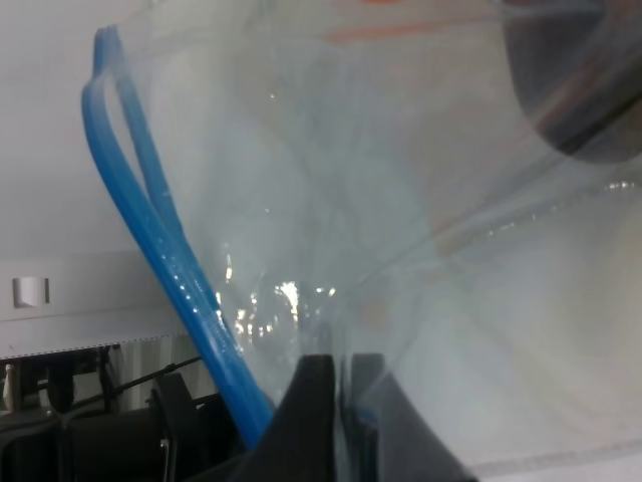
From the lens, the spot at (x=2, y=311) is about 150 centimeters away.
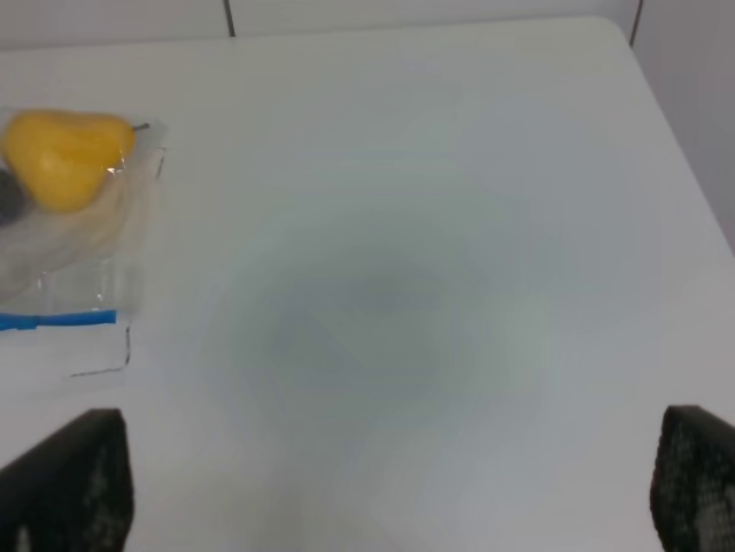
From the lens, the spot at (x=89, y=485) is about 11 centimeters away.
